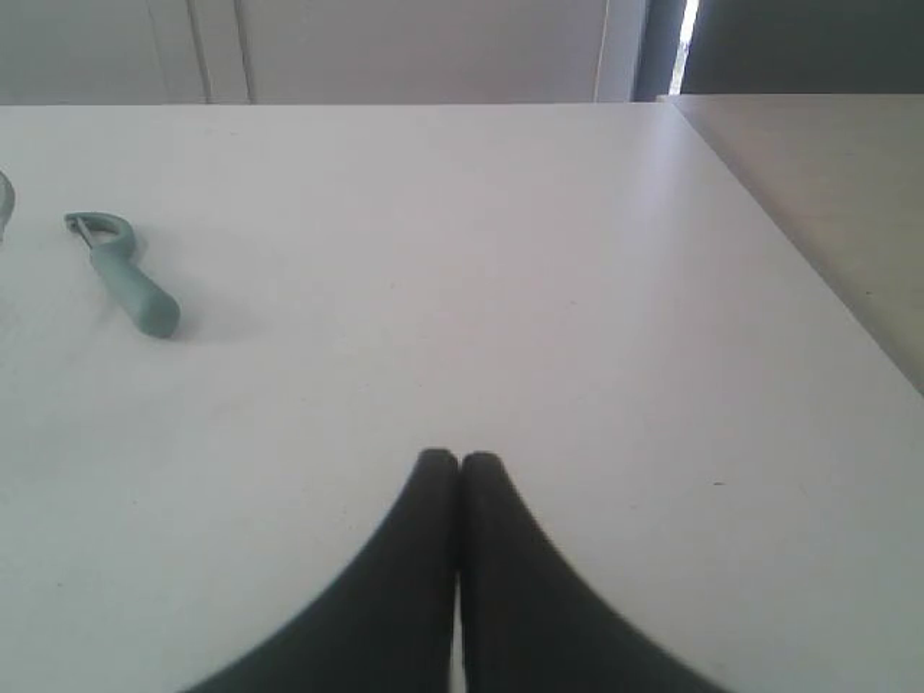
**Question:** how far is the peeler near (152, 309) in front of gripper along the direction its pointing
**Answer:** about 27.3 cm

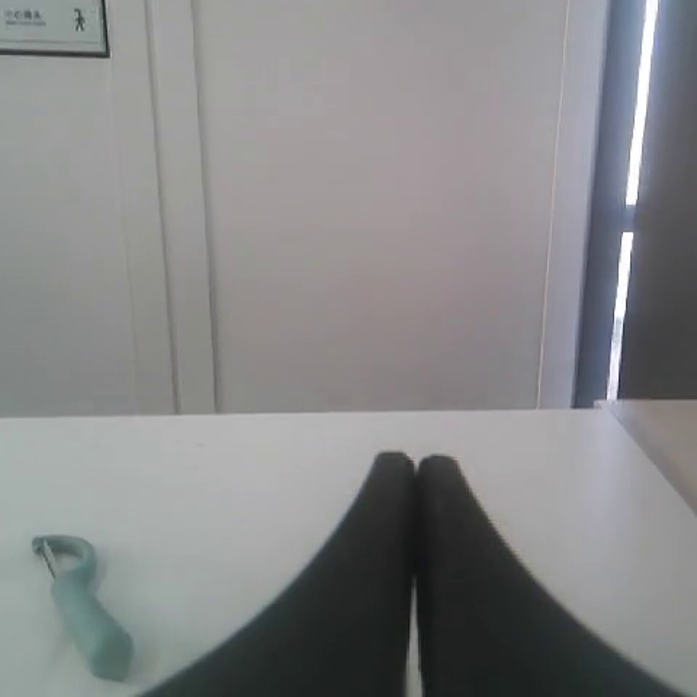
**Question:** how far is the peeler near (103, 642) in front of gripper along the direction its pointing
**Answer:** about 22.2 cm

